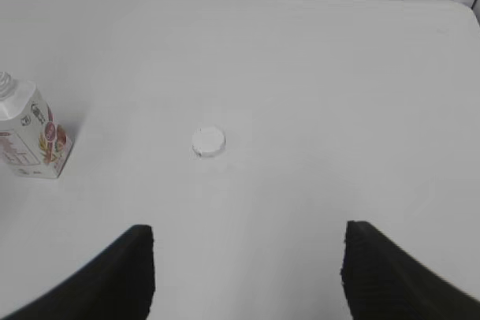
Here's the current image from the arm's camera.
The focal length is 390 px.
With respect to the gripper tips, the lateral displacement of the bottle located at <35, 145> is 202 mm left.
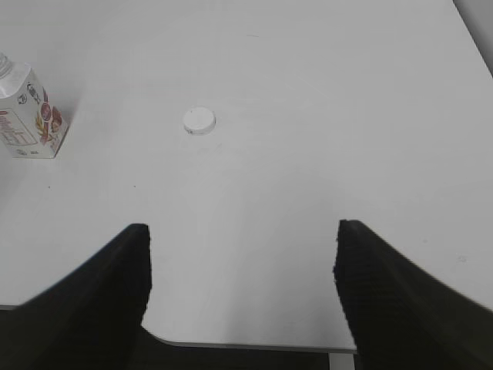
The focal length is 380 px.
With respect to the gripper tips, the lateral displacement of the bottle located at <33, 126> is 208 mm left.
